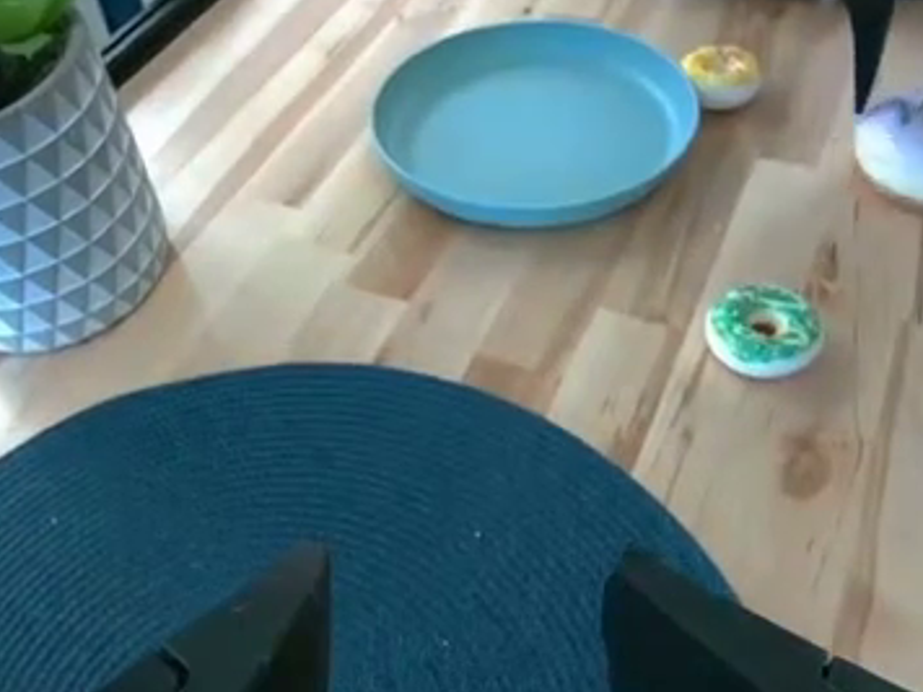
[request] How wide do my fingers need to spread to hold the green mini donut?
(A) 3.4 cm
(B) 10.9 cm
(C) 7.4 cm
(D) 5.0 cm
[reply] (D)
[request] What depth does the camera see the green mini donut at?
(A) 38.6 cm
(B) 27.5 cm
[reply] (A)
